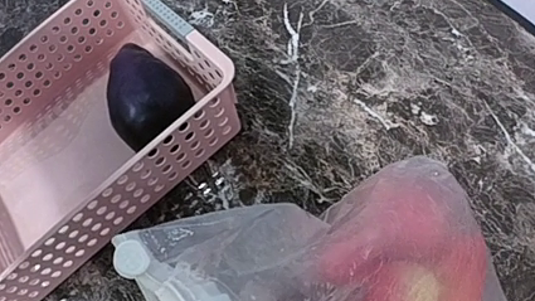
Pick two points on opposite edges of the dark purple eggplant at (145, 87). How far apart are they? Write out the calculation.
Physical size ≈ 6.7 cm
Opposite edges: (111, 122), (168, 65)
Apparent size = √((168 - 111)² + (122 - 65)²) = 81 px
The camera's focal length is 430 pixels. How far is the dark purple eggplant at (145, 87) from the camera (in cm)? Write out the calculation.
Distance = focal length · physical size / apparent size = 430 · 6.7 / 81 = 35.6 cm
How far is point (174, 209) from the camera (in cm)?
36.9
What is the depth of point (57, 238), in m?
0.304
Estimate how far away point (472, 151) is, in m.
0.327
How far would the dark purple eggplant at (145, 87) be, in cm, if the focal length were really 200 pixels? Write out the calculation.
Distance = focal length · physical size / apparent size = 200 · 6.7 / 81 = 16.5 cm
